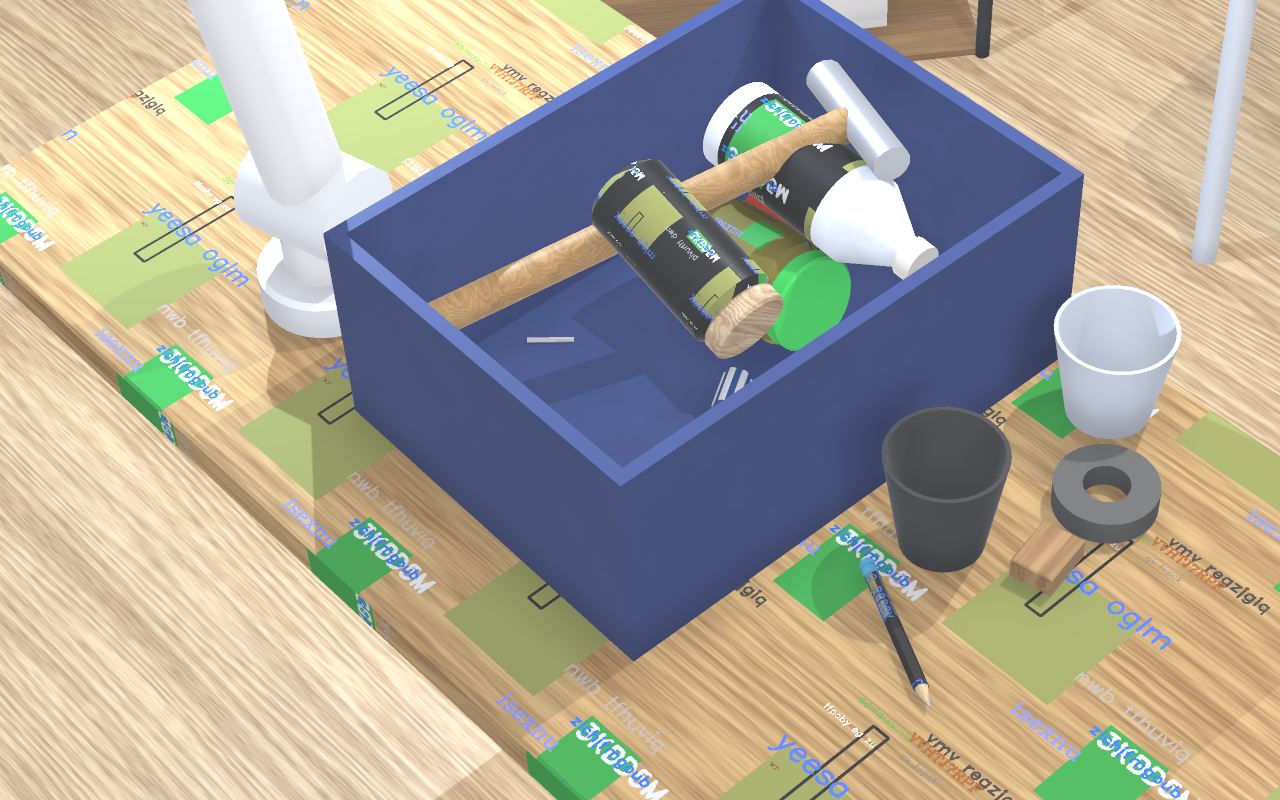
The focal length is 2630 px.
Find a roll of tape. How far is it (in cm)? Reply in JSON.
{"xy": [1101, 514], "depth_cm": 172.5}
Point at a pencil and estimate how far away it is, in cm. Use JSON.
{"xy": [895, 629], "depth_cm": 167.9}
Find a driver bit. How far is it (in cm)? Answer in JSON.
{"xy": [550, 339], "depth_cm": 187.5}
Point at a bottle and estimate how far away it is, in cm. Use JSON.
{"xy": [819, 185], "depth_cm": 175.8}
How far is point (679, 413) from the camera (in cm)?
182.5
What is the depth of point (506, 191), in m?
1.807
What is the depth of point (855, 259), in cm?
176.5
